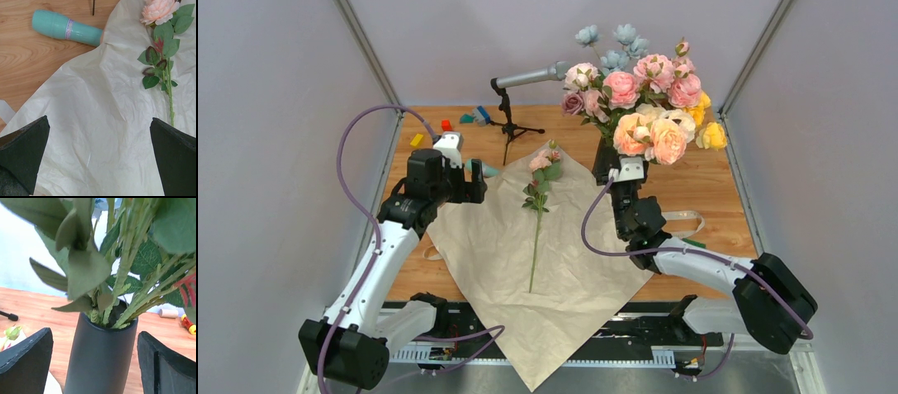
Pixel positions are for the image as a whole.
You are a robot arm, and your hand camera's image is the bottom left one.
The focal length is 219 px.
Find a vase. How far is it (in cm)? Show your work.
Location: (100, 375)
Edge pixels: (68, 365), (127, 376)
Apparent size = √((127 − 68)² + (376 − 365)²) = 60 px
Physical size ≈ 8.4 cm
Depth = focal length × physical size ÷ apparent size = 219 × 8.4 ÷ 60 = 30.7 cm
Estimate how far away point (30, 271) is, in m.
0.606
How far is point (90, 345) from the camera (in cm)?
26.0
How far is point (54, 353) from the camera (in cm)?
46.9
